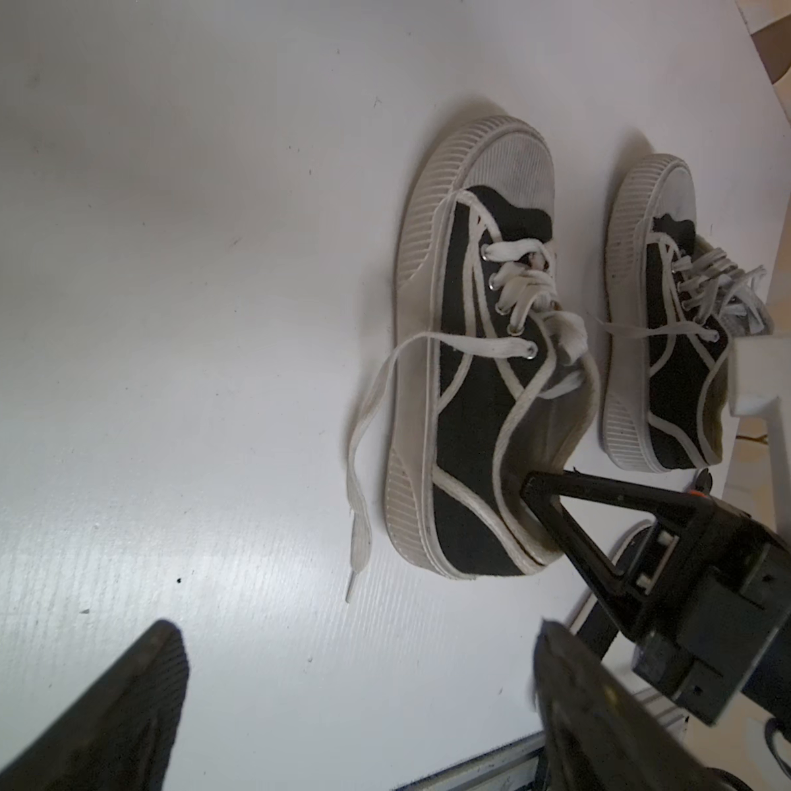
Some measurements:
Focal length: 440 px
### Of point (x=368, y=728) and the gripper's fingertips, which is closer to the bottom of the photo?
point (x=368, y=728)

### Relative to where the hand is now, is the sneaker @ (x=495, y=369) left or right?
right

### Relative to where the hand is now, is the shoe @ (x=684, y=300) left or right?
right

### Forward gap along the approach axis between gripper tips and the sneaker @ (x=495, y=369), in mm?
133 millimeters

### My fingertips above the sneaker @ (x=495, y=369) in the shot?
nope

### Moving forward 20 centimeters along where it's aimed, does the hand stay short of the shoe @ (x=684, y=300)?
yep

